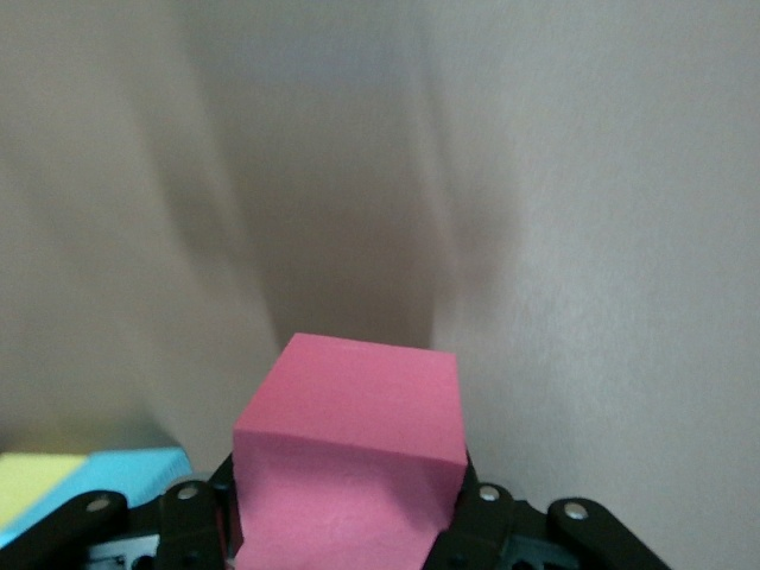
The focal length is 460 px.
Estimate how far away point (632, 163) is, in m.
0.166
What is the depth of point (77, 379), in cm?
24.5
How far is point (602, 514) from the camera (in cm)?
10.4
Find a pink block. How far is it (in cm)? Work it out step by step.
Pixel: (349, 454)
Edges: (233, 451), (464, 451)
Size in the image = 464 - 233 = 231 px
Real size ~ 5.9 cm
Distance = focal length * real size / size in the image = 460 * 5.9 / 231 = 11.7 cm
